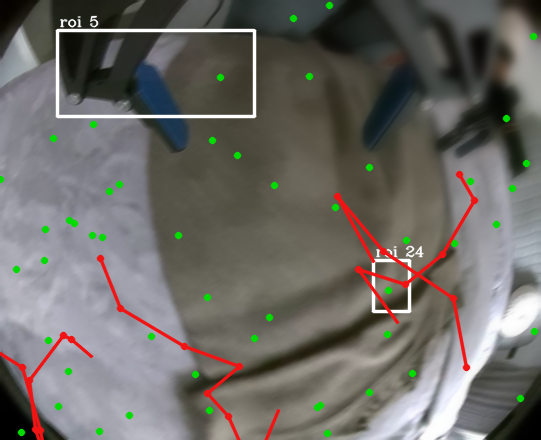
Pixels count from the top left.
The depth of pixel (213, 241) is fourteen centimetres.
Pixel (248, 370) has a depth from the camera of fourteen centimetres.
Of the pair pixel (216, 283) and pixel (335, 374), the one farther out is pixel (335, 374).
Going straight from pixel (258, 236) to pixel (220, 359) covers eleven centimetres.
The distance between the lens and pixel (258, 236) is sixteen centimetres.
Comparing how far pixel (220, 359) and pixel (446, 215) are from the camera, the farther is pixel (446, 215).
